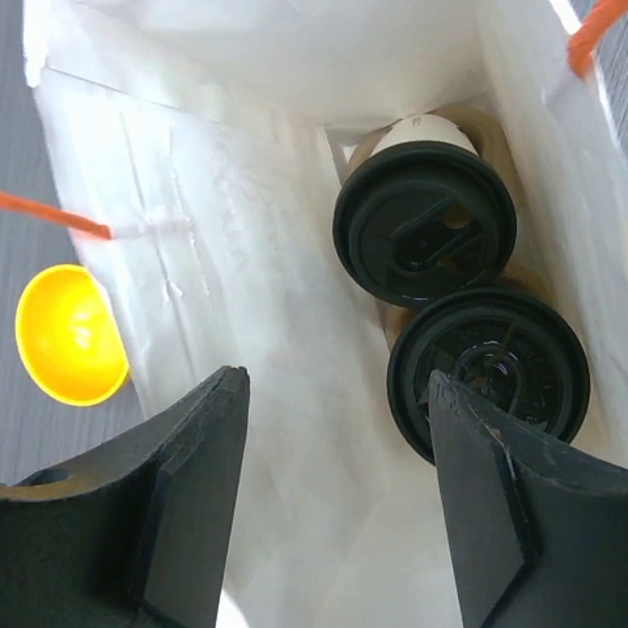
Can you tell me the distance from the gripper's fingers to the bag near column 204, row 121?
11.5 cm.
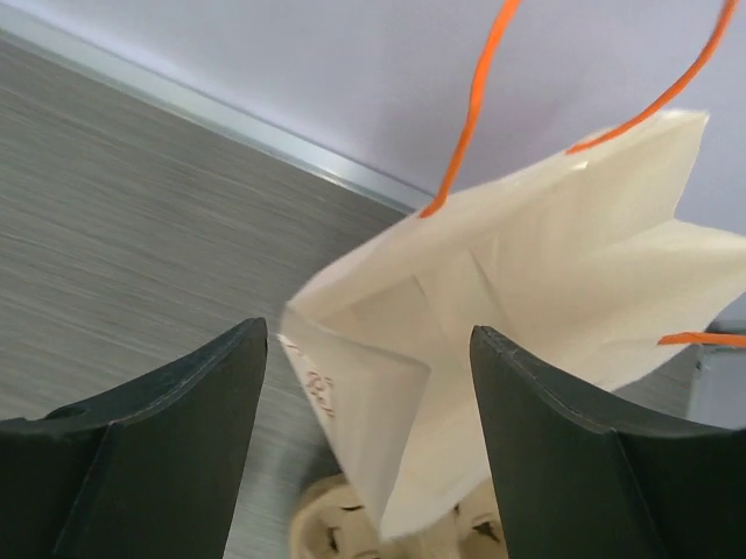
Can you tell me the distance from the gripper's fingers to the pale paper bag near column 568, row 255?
12.7 cm.
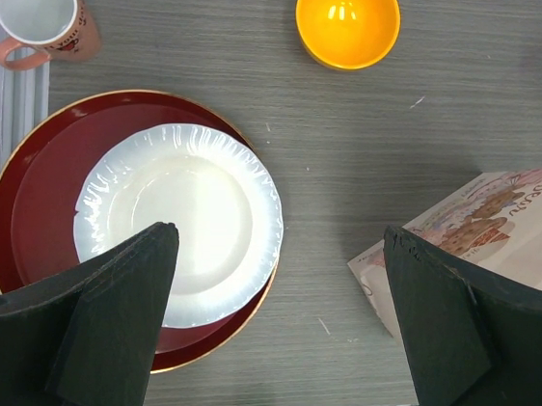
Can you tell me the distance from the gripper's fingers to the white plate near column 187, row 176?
28.5 cm.
